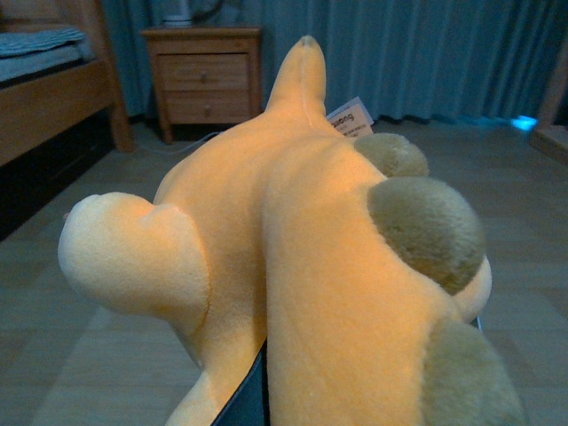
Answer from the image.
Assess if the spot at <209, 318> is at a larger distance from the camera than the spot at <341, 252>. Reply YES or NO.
YES
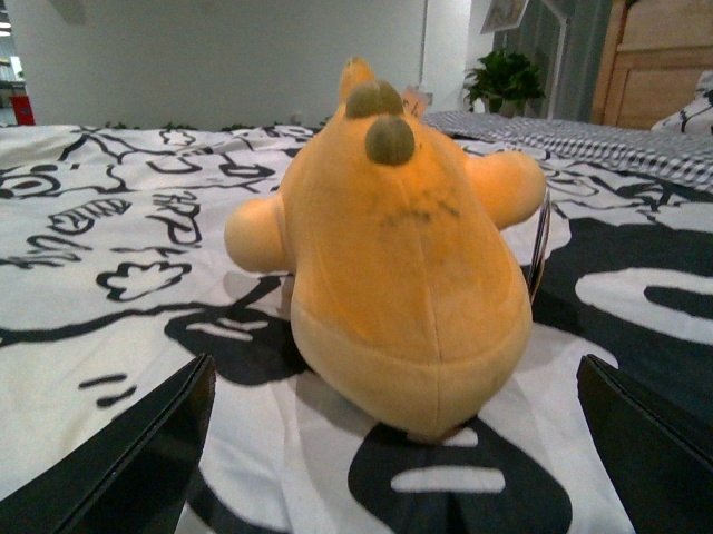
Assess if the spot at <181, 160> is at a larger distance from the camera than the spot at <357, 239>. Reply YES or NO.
YES
